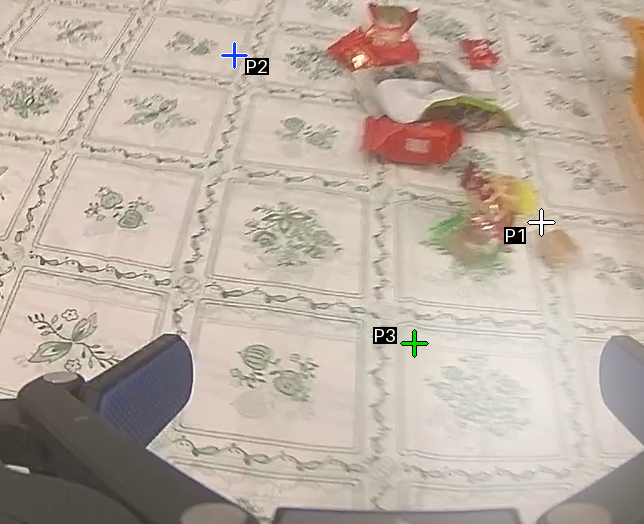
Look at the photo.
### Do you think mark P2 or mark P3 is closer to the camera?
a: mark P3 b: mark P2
a

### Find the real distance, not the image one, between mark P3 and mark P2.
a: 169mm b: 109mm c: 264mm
c

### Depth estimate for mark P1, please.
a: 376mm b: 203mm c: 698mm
a

